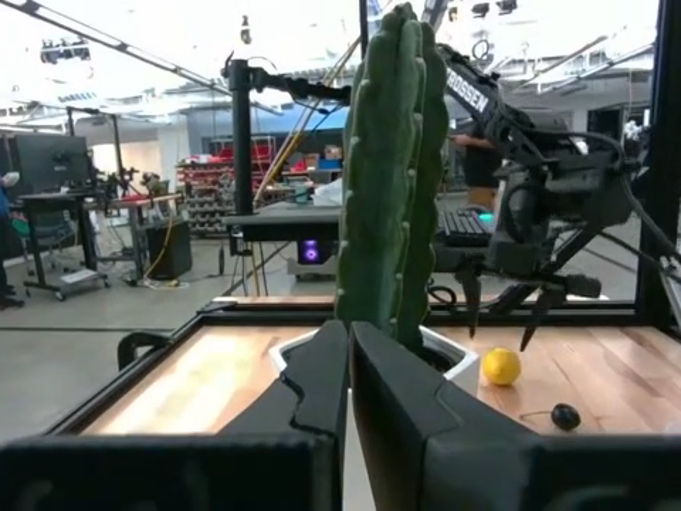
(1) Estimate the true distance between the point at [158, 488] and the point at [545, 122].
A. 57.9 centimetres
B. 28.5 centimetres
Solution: A
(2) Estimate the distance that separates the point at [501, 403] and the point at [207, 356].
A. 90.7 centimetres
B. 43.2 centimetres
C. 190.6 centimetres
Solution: B
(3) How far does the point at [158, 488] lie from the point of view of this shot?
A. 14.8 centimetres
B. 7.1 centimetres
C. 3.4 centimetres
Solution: C
